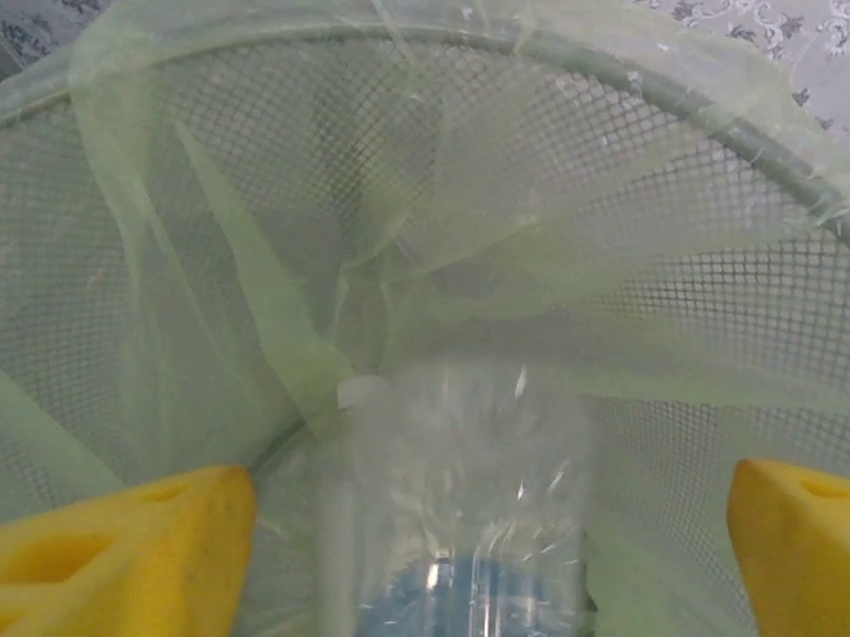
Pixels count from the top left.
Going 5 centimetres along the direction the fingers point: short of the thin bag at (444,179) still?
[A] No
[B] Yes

[B]

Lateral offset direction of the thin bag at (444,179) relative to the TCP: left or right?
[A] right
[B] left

[B]

